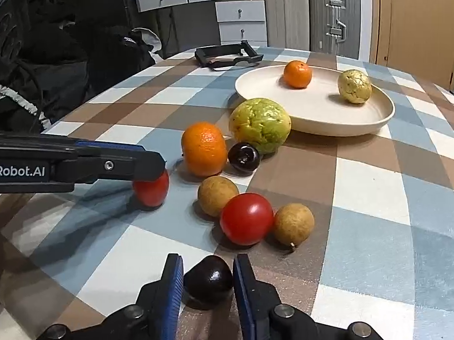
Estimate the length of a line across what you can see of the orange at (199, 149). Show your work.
Real size ≈ 3.3 cm
Endpoints: (183, 153), (225, 145)
Apparent size = √((225 − 183)² + (153 − 145)²) = 43 px
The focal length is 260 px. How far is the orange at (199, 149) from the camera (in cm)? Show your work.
Depth = focal length × real size / apparent size = 260 × 3.3 / 43 = 20.0 cm
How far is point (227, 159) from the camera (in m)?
0.204
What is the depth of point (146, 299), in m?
0.087
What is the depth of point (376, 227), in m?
0.154
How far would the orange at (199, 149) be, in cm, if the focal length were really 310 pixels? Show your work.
Depth = focal length × real size / apparent size = 310 × 3.3 / 43 = 23.8 cm
